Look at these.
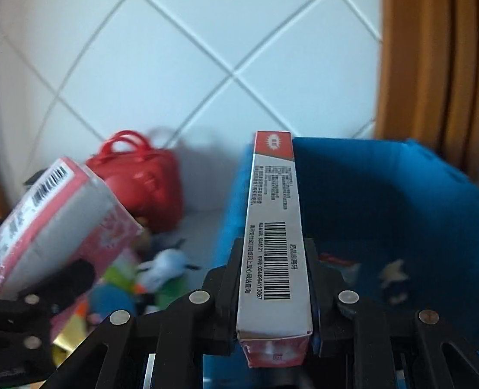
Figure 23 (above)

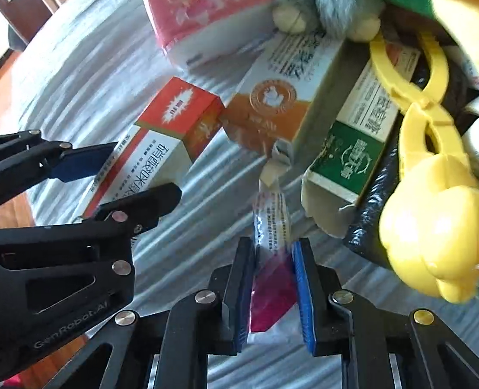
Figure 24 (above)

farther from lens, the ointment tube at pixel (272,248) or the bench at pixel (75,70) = The bench
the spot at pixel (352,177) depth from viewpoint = 12.7 centimeters
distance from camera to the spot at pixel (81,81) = 23.5 centimeters
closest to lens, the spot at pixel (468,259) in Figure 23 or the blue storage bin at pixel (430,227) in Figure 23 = The spot at pixel (468,259) in Figure 23
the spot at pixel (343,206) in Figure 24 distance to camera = 12.9 centimeters
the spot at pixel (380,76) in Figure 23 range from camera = 62.8 centimeters
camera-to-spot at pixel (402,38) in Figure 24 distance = 14.0 centimeters
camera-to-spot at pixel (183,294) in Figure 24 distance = 14.8 centimeters
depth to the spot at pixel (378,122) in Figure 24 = 12.9 centimeters
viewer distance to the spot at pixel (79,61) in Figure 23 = 65.2 centimeters
